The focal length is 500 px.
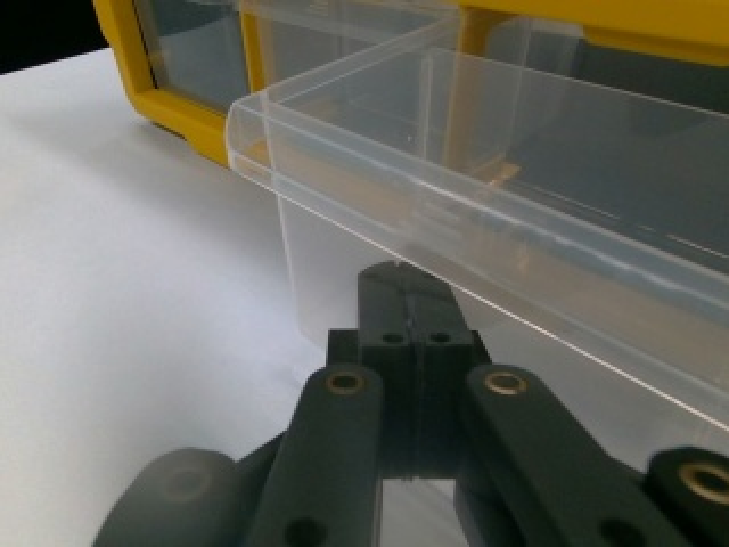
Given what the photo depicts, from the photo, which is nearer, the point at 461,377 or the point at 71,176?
the point at 461,377

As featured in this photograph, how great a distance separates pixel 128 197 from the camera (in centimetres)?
27.7

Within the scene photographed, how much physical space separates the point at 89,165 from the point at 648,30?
30.3 centimetres

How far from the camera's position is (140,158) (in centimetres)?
31.4

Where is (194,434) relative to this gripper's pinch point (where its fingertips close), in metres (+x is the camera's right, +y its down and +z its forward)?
(-0.063, 0.047, 0.050)

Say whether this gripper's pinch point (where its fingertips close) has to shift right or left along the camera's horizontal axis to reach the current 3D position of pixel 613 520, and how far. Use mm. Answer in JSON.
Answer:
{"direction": "right", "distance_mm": 18}

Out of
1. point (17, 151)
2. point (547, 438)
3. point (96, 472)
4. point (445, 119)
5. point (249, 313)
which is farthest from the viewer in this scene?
point (17, 151)

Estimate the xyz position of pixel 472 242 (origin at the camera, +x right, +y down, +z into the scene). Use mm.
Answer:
(17, -5, 78)

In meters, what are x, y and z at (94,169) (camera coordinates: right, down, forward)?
(-0.167, -0.064, 0.301)

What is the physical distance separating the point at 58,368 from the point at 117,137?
0.209 m

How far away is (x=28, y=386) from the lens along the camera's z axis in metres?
0.177

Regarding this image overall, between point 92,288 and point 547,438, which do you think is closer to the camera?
point 547,438

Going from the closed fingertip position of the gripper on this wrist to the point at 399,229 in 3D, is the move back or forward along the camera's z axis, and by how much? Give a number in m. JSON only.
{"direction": "back", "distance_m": 0.026}

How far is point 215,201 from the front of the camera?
274 mm

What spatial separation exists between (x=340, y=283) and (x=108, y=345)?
11.3 centimetres

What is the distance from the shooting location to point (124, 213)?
26.4 cm

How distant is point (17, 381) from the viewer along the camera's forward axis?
0.178 m

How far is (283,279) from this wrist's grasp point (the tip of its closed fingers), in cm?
11.9

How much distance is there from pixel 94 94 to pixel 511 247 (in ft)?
1.419

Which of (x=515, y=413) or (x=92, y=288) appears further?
(x=92, y=288)

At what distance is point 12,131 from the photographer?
1.133 ft

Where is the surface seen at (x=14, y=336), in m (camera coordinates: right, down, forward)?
(-0.141, 0.025, 0.195)

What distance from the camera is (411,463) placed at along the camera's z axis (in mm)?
81

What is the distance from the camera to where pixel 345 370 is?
0.249ft

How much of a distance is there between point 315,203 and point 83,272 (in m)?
0.175

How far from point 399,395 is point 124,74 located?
340 millimetres

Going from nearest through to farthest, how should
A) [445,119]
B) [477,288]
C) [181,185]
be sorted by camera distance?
[477,288]
[445,119]
[181,185]
